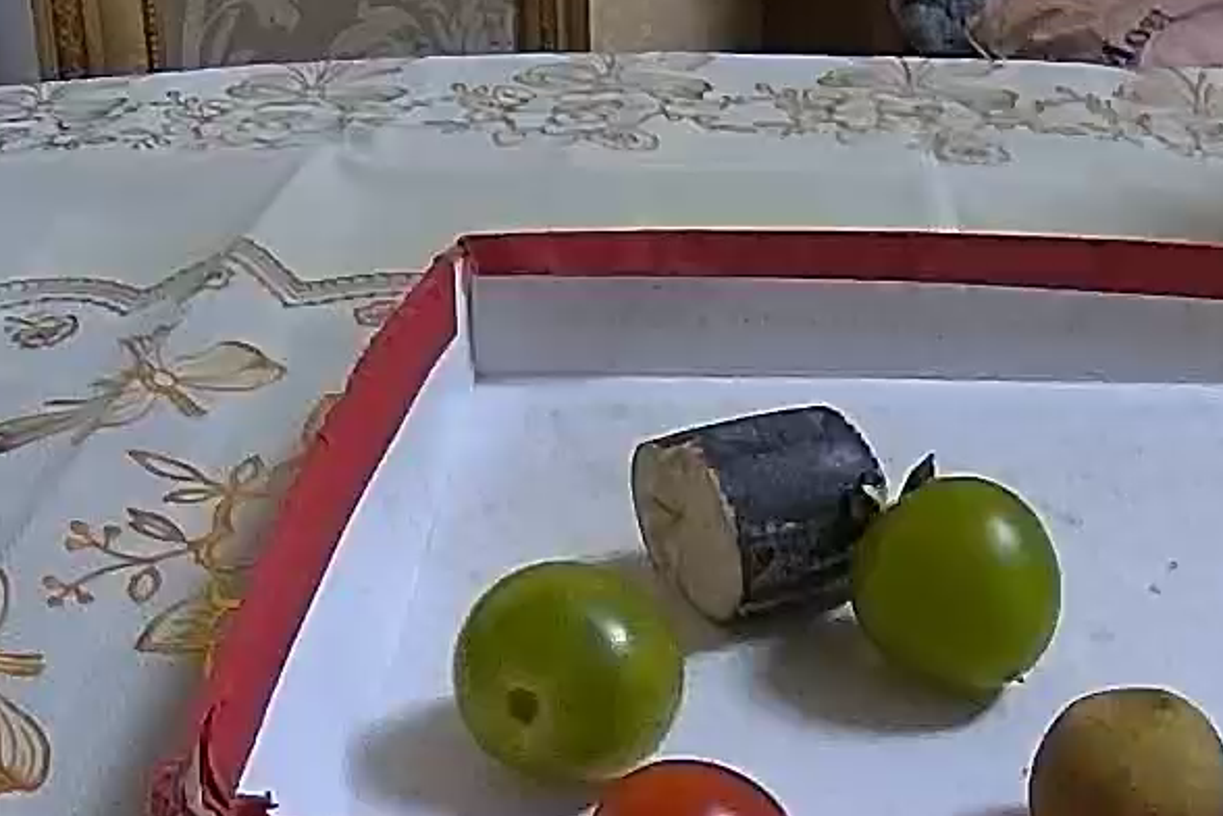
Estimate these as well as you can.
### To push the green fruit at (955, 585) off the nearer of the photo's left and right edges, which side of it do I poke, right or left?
left

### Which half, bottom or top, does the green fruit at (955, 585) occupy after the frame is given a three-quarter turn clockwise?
top

